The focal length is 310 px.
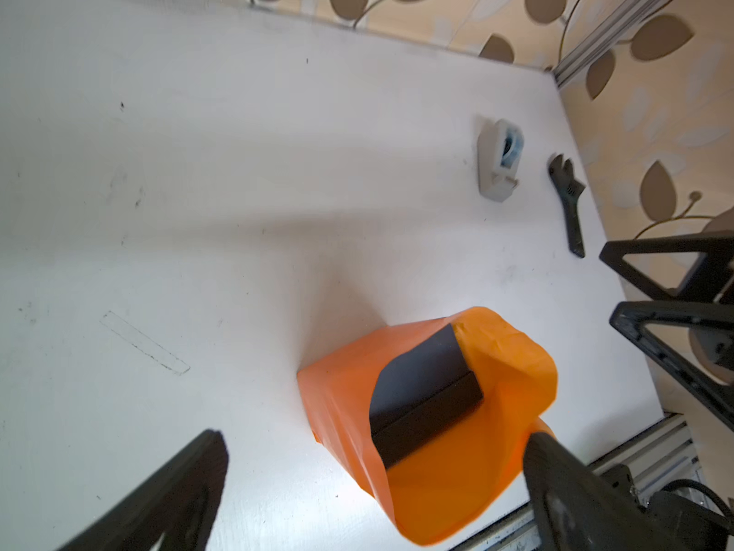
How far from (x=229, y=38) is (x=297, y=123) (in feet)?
0.449

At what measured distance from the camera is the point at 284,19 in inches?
17.91

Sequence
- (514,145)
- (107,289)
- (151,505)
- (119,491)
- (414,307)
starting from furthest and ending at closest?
1. (514,145)
2. (414,307)
3. (107,289)
4. (119,491)
5. (151,505)

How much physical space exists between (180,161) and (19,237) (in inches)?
6.04

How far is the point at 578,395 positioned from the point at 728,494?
359mm

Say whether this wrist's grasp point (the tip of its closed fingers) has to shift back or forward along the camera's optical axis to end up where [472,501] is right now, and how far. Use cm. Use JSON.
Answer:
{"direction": "forward", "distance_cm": 8.8}

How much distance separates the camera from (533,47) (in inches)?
25.02

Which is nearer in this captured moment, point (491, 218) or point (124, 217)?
point (124, 217)

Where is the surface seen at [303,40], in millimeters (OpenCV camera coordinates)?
(-93, -325, 457)

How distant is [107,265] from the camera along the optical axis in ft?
1.018

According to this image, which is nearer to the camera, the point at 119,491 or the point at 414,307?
the point at 119,491

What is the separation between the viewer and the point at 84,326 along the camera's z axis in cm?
29.4

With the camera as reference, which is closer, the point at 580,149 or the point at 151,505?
the point at 151,505

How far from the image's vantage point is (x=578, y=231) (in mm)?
564

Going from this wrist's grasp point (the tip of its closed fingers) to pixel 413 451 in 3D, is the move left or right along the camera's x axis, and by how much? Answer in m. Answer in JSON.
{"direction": "right", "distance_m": 0.035}

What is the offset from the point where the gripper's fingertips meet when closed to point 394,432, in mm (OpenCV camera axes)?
(19, 68, 151)

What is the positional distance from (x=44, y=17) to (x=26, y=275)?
271 millimetres

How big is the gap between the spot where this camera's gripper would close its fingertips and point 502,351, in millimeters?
187

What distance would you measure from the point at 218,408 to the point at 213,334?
0.227ft

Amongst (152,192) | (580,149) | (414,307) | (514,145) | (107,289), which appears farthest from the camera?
(580,149)

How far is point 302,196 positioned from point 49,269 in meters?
0.253

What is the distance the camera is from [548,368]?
225 millimetres

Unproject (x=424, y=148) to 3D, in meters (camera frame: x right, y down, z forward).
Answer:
(0.093, -0.191, 0.491)

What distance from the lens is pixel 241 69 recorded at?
0.411 metres

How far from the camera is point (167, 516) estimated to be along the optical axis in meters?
0.071

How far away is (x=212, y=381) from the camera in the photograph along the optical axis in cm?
31.8

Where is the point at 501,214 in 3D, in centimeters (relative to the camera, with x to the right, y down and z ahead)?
(23.2, -9.7, 52.0)
